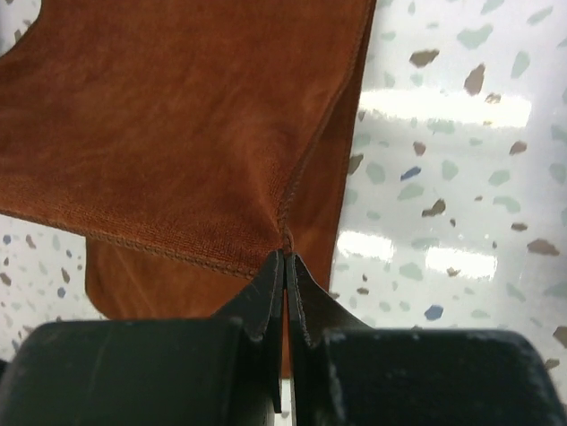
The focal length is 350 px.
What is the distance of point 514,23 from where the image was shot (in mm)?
234

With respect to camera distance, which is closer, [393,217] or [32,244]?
[393,217]

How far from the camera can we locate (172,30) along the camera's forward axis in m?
0.300

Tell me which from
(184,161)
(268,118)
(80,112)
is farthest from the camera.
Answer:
(80,112)

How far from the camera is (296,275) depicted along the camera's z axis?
0.111 metres

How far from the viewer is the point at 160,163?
8.87 inches

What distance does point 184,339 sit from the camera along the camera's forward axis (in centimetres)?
3.3

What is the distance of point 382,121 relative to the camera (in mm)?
274

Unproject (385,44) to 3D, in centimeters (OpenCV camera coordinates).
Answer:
(7.6, -12.6, 26.3)

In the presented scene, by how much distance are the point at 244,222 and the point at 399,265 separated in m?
0.177

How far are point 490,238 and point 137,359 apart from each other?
290mm

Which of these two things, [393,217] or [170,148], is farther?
[393,217]

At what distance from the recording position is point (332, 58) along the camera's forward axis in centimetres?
26.2

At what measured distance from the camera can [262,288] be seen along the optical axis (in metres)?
0.100

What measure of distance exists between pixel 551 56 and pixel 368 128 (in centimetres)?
12.7

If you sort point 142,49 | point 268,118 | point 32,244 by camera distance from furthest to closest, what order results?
point 32,244 > point 142,49 > point 268,118

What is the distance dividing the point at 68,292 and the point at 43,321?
7.0 centimetres

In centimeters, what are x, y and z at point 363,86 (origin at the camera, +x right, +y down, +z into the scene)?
(6.2, -9.8, 27.4)

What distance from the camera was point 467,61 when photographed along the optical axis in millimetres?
247

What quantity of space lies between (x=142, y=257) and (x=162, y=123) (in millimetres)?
170

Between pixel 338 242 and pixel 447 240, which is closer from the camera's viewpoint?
pixel 447 240

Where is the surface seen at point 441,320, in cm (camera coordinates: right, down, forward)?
(13.2, 9.0, 28.9)

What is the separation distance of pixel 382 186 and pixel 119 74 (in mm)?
237
